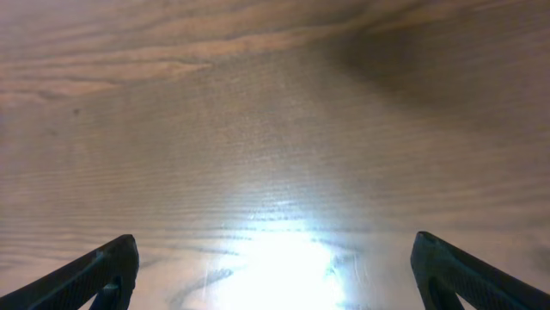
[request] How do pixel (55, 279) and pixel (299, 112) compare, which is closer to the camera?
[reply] pixel (55, 279)
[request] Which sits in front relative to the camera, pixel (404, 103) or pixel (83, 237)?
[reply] pixel (404, 103)
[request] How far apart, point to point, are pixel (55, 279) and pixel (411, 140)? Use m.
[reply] roughly 0.227 m
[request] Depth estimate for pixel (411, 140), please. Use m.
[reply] roughly 0.220 m
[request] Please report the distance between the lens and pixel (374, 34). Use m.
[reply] roughly 0.223 m
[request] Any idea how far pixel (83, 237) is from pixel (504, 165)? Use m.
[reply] roughly 0.395 m
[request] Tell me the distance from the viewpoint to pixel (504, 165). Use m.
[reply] roughly 0.205 m
